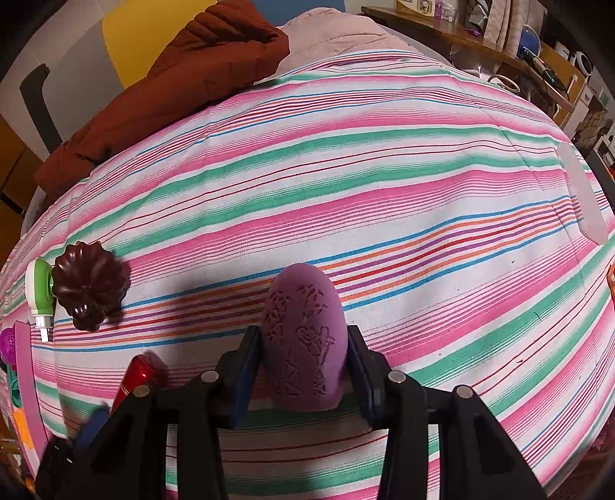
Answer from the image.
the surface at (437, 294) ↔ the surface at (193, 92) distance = 288 mm
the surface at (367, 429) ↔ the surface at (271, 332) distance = 73 mm
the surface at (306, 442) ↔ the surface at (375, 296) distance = 89 mm
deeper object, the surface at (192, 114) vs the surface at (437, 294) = The surface at (192, 114)
